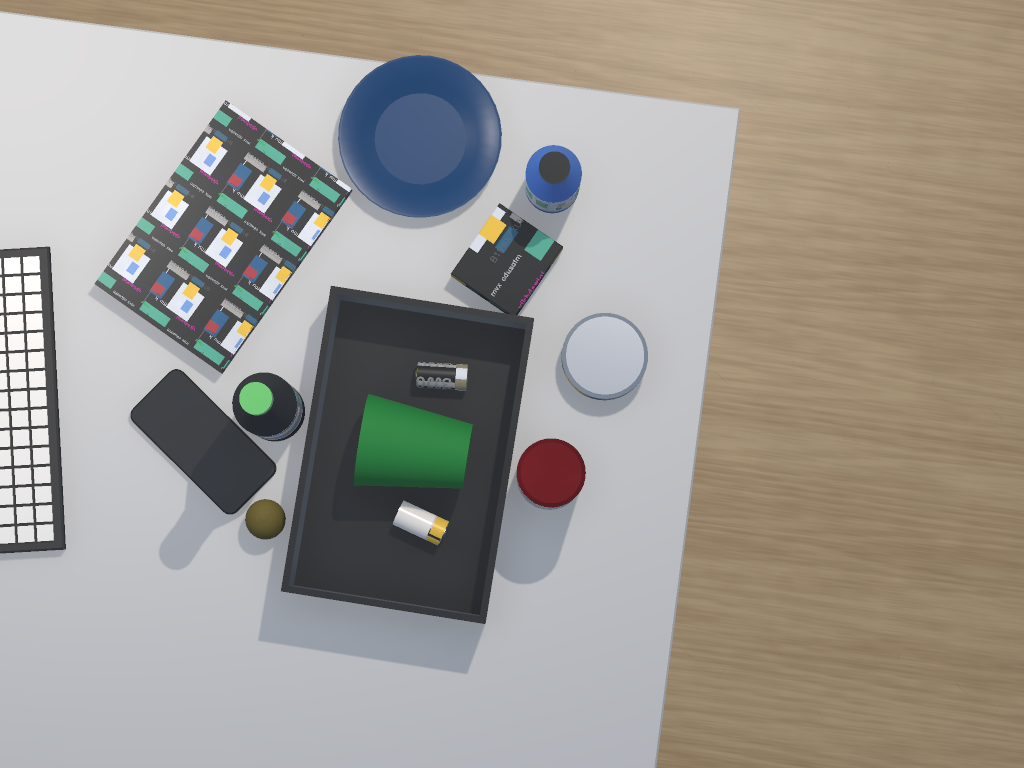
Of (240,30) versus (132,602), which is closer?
(132,602)

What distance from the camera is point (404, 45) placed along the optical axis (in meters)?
3.586

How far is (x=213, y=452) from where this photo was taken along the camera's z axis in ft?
9.648

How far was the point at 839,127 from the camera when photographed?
358.1cm

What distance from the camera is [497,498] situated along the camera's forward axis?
2.944m

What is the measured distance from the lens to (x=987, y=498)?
355.4 centimetres

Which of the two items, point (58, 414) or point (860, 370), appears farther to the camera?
point (860, 370)

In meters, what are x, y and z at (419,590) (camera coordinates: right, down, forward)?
(-0.092, 0.204, 2.938)

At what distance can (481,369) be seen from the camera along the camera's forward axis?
2.952 meters

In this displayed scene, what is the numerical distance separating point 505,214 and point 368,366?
0.667 ft

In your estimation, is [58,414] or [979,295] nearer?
[58,414]

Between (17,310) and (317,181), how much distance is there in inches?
12.72

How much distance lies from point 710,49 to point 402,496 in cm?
89.4

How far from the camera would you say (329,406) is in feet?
9.676

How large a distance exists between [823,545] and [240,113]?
3.256ft

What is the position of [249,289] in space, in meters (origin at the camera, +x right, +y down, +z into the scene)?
(-0.260, -0.094, 2.940)

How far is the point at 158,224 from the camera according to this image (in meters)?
2.944
